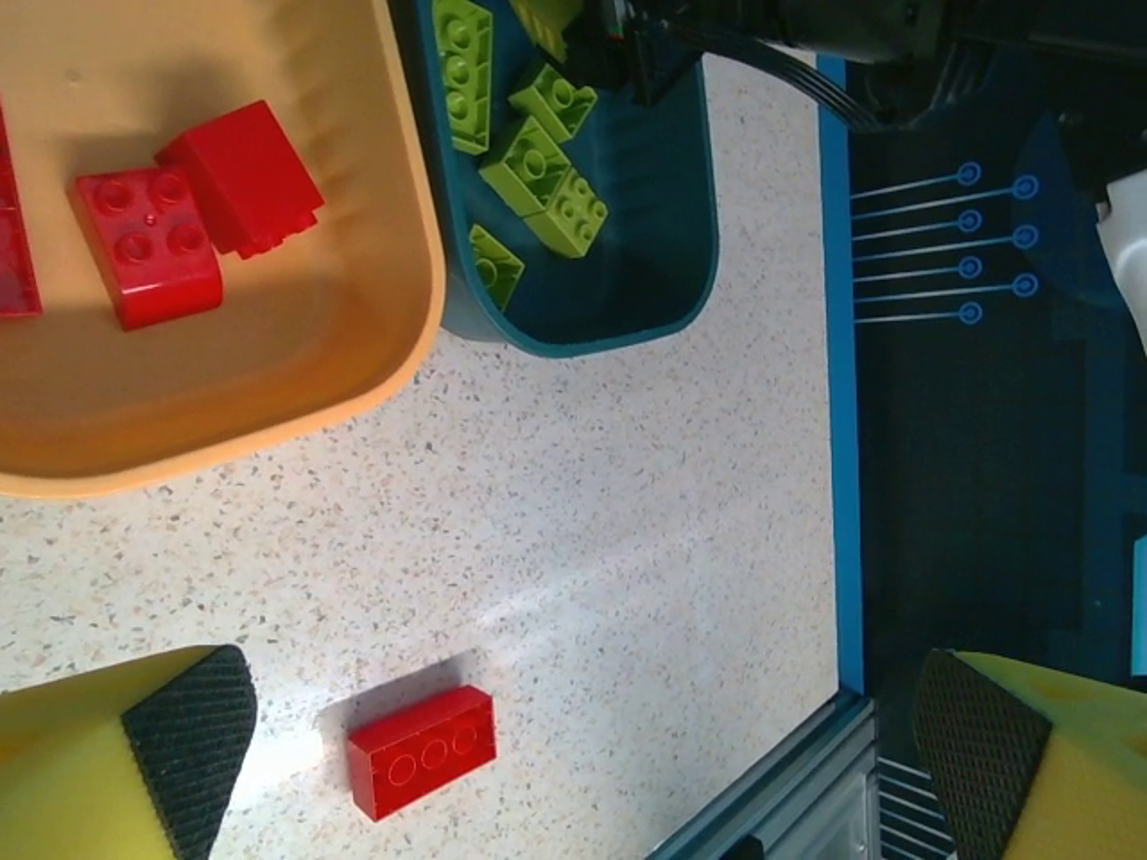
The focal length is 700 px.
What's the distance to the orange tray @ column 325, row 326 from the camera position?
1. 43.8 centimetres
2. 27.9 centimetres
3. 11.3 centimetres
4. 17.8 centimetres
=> 2
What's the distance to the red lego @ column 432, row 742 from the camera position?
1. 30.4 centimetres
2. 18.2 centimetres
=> 1
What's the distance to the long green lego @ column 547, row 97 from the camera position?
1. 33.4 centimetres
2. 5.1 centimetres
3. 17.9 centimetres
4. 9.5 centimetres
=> 1
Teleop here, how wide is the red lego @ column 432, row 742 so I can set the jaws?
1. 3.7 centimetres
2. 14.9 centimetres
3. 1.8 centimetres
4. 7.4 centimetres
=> 1
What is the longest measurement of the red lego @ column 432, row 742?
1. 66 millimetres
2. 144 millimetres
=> 1
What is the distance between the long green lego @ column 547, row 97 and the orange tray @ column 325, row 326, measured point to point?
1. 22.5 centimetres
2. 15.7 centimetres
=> 2
